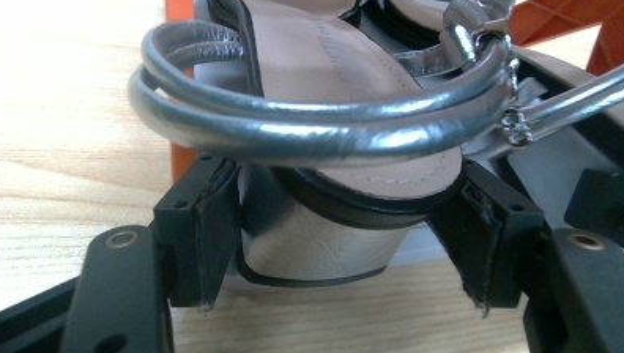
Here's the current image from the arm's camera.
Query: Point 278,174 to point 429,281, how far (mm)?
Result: They're about 92 millimetres apart.
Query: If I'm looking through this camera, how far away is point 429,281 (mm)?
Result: I'd estimate 134 millimetres.
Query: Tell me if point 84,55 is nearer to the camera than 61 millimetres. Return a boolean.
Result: False
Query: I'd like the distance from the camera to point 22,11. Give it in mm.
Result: 148 millimetres.
